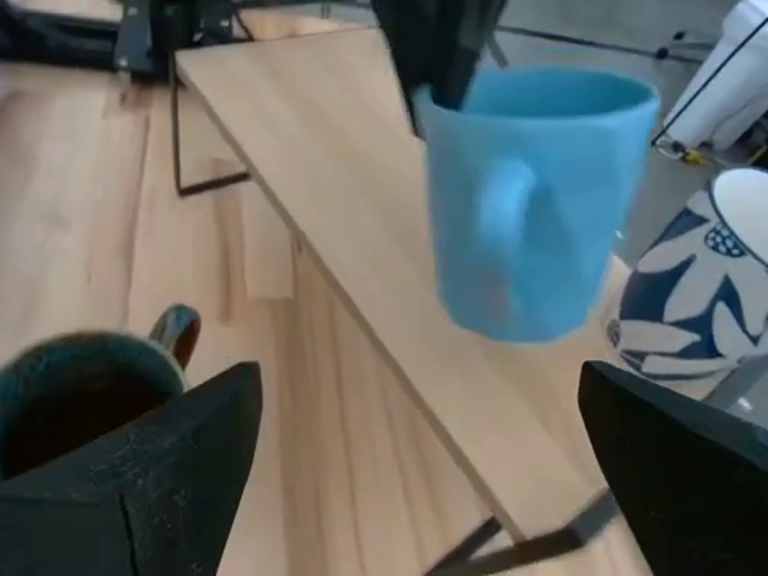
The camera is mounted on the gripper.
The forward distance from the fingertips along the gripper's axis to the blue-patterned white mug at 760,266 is 11.4 cm.
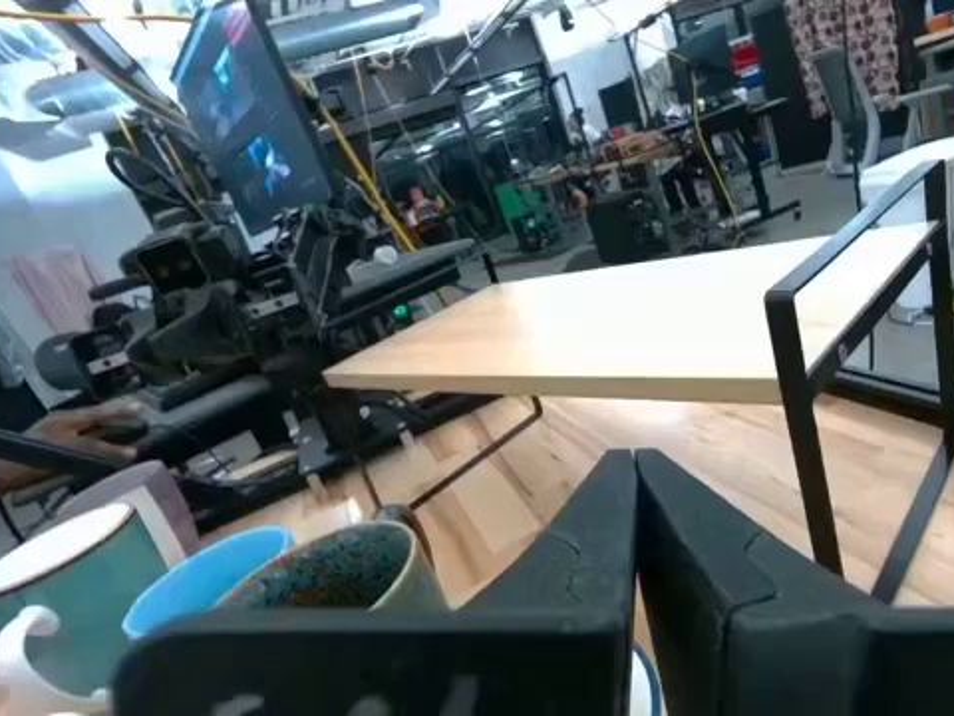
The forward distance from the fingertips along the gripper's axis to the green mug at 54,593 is 21.6 cm.
